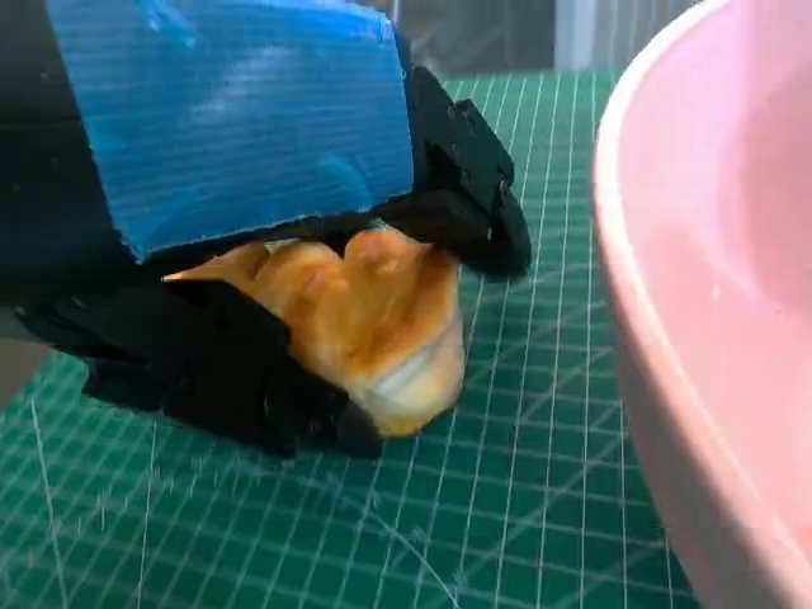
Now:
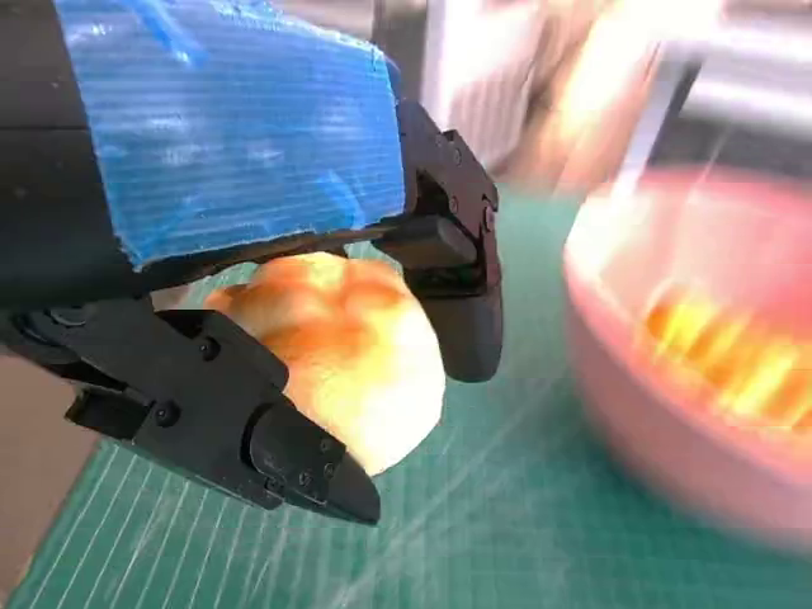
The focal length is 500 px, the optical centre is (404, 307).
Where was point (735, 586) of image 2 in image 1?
out of view
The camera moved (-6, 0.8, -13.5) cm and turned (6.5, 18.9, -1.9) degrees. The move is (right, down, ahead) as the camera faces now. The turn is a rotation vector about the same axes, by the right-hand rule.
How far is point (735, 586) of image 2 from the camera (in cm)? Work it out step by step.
Same point in image 1: out of view, so can't triangulate
Depth by eye: about 20.2 cm
